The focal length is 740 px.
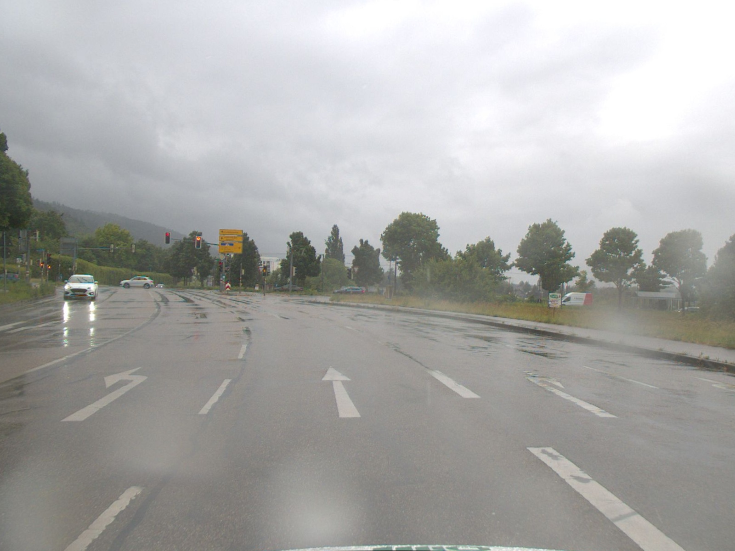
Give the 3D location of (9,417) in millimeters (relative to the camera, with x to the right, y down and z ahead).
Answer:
(-4231, 1601, 8937)

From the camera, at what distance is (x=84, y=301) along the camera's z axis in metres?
46.6

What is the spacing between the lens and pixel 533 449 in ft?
23.5

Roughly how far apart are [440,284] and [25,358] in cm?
5805

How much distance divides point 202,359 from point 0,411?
19.4 ft

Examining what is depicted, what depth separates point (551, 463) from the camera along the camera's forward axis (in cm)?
662

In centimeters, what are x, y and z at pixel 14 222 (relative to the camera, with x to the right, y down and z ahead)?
(-2491, -359, 5322)

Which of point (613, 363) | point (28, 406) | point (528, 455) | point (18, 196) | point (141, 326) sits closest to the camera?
point (528, 455)

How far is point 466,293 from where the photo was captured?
2879 inches

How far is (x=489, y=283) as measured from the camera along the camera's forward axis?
2906 inches

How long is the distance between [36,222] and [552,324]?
3906cm

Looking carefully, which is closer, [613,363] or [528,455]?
[528,455]

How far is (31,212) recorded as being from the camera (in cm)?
5327

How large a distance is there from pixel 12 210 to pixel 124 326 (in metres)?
26.3

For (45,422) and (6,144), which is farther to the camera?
(6,144)

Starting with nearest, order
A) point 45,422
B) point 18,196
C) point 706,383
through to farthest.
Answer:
point 45,422 → point 706,383 → point 18,196

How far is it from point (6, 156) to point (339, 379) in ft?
128

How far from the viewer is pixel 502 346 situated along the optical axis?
20.4 metres

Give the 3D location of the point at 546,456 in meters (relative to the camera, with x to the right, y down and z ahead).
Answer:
(1.65, 1.59, 6.80)

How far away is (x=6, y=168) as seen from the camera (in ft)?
142

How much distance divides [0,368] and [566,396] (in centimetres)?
1021

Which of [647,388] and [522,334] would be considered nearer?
[647,388]

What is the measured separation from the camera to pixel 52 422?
8.57 meters
